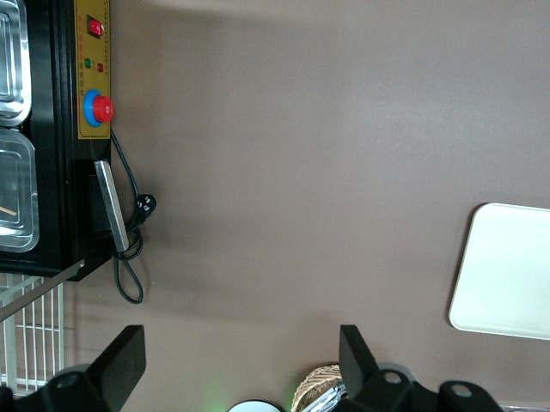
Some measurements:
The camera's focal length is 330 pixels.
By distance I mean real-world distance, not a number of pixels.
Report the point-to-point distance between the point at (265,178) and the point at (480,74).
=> It comes to 40.5cm.
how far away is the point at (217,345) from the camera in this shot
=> Looks like 67.6cm.
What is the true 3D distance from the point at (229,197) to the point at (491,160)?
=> It comes to 47.1cm.
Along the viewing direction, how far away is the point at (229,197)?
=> Roughly 61.2cm from the viewpoint.
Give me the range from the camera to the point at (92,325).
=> 67.5cm, roughly.
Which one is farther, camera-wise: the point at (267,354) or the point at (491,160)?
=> I'd go with the point at (267,354).
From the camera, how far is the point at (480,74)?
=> Estimated at 55.9cm.
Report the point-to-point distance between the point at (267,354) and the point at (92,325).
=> I'd say 36.2cm.
